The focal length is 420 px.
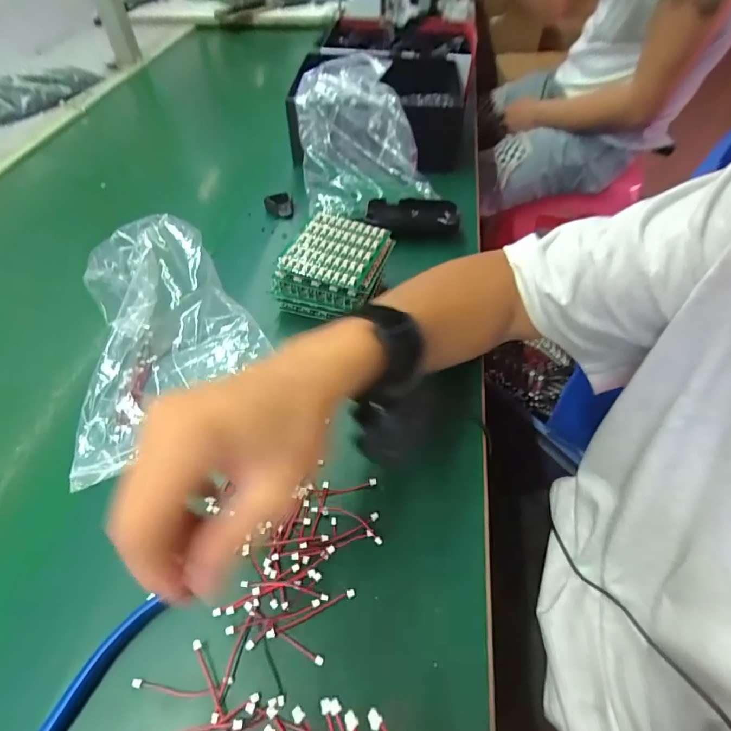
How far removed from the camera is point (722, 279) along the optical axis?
232 millimetres

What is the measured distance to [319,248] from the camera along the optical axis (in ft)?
1.30

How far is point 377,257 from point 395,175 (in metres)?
0.20

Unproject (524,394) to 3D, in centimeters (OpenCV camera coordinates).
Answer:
(30.6, 5.6, 81.2)

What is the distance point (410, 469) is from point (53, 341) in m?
0.92

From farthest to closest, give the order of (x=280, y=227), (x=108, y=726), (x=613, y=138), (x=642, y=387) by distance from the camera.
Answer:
(x=613, y=138) → (x=280, y=227) → (x=642, y=387) → (x=108, y=726)

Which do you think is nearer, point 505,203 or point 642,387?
point 642,387

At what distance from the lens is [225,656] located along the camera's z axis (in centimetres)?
25.2

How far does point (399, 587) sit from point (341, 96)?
565 mm

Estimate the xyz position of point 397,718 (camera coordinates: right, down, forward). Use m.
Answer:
(0.018, 0.197, 0.235)

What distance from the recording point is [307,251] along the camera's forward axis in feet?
1.29

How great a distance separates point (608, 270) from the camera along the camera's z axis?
27.2 cm

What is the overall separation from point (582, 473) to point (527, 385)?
46.1cm

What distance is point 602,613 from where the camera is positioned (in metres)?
0.35

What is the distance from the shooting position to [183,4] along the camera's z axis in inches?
52.67

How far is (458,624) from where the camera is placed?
26.5 centimetres

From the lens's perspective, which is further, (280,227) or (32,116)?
(32,116)

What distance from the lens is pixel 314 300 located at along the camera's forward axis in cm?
39.8

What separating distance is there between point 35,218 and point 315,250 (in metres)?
0.81

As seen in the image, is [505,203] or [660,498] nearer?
[660,498]

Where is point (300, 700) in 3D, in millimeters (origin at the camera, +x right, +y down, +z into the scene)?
(-37, 190, 240)

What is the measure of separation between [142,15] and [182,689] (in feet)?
6.20

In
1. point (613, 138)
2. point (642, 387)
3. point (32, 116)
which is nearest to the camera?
point (642, 387)
